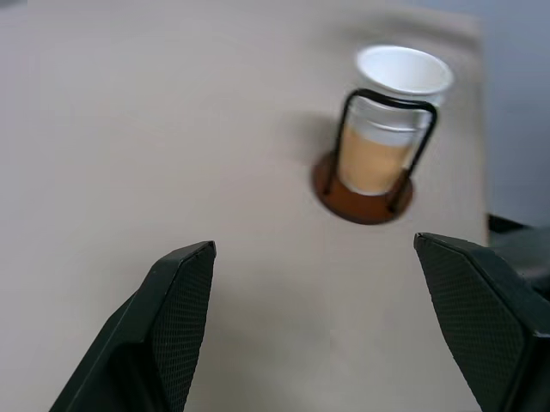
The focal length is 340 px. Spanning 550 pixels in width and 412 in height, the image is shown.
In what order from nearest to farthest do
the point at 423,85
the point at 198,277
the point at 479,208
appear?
the point at 198,277 < the point at 423,85 < the point at 479,208

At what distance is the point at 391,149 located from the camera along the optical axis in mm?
268

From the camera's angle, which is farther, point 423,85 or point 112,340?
point 423,85

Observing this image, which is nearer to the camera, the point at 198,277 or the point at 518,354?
the point at 518,354

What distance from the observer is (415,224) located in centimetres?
29.6

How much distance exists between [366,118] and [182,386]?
0.747ft

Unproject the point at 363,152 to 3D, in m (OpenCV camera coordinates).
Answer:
(0.072, -0.045, 0.278)

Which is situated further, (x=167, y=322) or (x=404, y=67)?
(x=404, y=67)

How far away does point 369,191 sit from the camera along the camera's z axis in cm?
30.6

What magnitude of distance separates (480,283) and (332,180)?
249 millimetres

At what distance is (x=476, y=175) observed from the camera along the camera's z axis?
1.118 ft

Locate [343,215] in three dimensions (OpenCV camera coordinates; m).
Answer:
(0.059, 0.007, 0.295)

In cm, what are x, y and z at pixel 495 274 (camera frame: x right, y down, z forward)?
(4.6, 1.4, 7.0)

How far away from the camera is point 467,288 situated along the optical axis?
0.076 meters

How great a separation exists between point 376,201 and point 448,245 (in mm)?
227

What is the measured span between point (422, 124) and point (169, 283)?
240mm

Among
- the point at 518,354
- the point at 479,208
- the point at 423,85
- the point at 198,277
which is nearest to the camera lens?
the point at 518,354

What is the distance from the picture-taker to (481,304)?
0.070 meters

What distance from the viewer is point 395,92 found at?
9.10 inches

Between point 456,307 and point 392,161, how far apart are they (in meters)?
0.214

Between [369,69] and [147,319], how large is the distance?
242 millimetres

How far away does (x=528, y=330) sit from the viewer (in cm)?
5.8

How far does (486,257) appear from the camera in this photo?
0.247 feet
